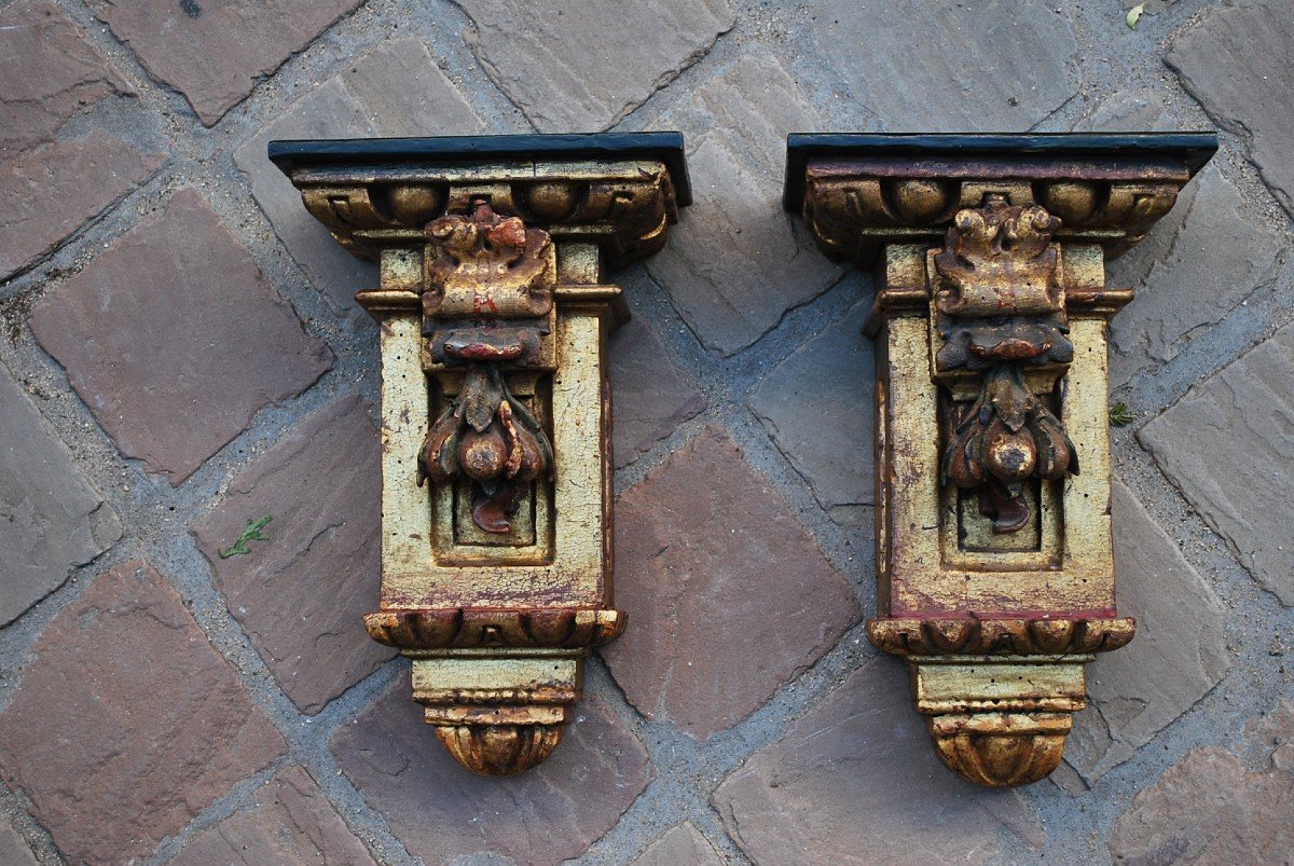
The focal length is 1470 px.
1. need distance the gilded carved ornament at (x=991, y=413) to the black painted shelf top at (x=988, y=148)
a) 21.5 centimeters
b) 37.9 centimeters
c) 12.2 centimeters
c) 12.2 centimeters
2. How long is the gilded carved ornament at (x=991, y=413)?
a) 16.1 centimeters
b) 8.5 centimeters
c) 30.6 centimeters
c) 30.6 centimeters
3. What depth does the camera see the black painted shelf top at (x=988, y=148) at?
a) 67.4 centimeters
b) 102.7 centimeters
a) 67.4 centimeters
4. Estimate the physical length of the black painted shelf top at (x=988, y=148) from the picture.
a) 19.6 centimeters
b) 31.4 centimeters
a) 19.6 centimeters
